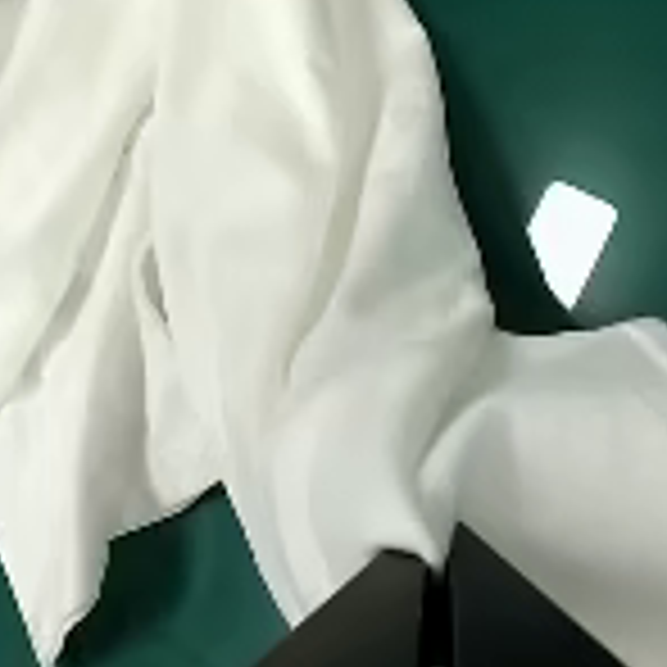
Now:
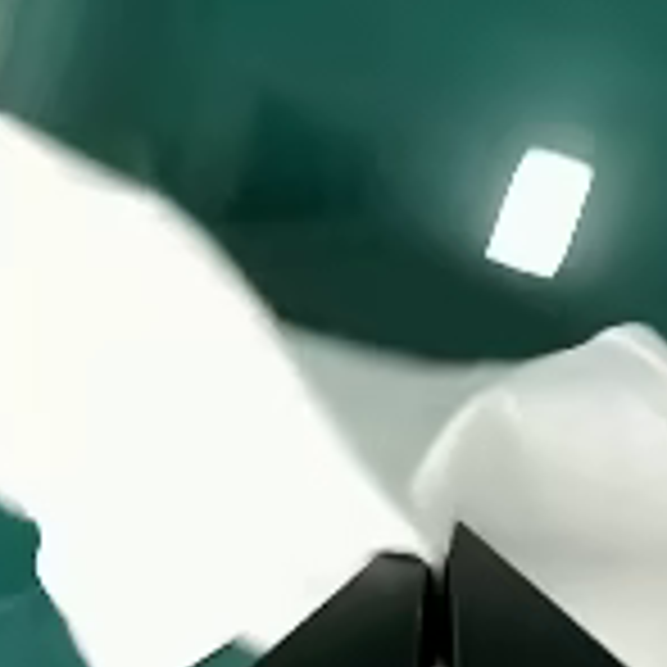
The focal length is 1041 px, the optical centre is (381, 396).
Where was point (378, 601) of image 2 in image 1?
on the gripper
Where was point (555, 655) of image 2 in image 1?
on the gripper
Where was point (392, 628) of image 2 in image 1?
on the gripper
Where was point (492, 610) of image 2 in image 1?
on the gripper
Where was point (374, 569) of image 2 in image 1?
on the gripper
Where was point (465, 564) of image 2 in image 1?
on the gripper
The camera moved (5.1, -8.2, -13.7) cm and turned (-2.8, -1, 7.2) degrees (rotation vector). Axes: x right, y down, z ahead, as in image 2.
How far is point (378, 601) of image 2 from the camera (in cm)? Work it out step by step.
In image 1: it moves with the camera, so can't triangulate
Depth by eye ≈ 13.4 cm
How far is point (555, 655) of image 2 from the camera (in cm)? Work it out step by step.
In image 1: it moves with the camera, so can't triangulate
Depth by eye ≈ 11.7 cm
